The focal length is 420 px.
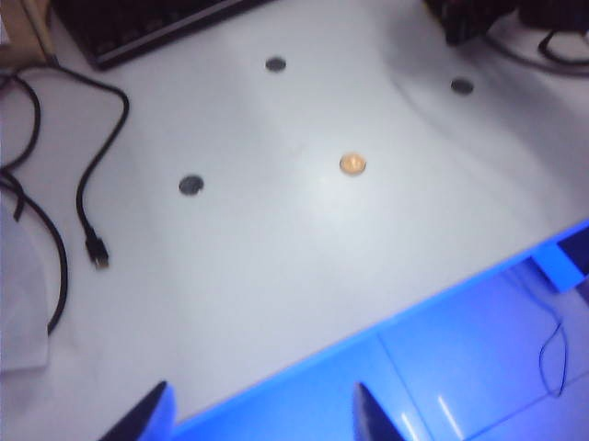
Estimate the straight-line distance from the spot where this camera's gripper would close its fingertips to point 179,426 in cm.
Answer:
17.8

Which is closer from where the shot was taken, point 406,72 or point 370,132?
point 370,132

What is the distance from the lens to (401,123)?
13.51 inches

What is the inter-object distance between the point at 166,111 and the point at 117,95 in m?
0.05

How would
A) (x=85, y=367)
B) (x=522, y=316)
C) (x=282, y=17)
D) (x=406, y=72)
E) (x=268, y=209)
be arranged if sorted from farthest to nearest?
(x=522, y=316) → (x=282, y=17) → (x=406, y=72) → (x=268, y=209) → (x=85, y=367)

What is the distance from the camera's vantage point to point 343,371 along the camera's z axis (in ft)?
3.19

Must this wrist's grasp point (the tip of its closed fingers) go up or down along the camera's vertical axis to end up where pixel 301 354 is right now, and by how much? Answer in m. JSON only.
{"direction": "down", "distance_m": 0.044}

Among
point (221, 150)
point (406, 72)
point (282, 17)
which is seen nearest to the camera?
point (221, 150)

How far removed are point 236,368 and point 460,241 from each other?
0.17 meters

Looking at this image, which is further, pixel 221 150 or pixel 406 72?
pixel 406 72

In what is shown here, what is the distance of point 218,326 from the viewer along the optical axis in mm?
267

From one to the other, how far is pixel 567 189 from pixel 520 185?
34 millimetres

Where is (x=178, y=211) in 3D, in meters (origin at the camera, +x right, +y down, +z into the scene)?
(-0.091, -0.007, 0.308)

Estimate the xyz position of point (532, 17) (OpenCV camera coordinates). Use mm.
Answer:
(171, -151, 311)

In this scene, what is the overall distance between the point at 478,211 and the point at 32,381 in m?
0.31

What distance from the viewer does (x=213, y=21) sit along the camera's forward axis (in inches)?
15.72

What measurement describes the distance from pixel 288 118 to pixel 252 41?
100 millimetres

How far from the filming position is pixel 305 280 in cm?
28.1

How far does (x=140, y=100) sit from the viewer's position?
361 mm

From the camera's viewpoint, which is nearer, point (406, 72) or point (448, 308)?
point (406, 72)

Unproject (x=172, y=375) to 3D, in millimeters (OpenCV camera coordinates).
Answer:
(-78, 93, 254)

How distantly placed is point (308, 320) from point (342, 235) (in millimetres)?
65

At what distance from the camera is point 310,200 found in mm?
310

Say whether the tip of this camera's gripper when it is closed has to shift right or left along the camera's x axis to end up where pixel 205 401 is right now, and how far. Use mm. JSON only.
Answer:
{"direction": "left", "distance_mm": 48}

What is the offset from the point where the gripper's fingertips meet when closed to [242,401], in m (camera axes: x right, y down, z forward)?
(-0.027, 0.070, 0.156)

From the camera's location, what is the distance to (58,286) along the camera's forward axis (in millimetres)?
279

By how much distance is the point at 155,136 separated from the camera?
0.34 m
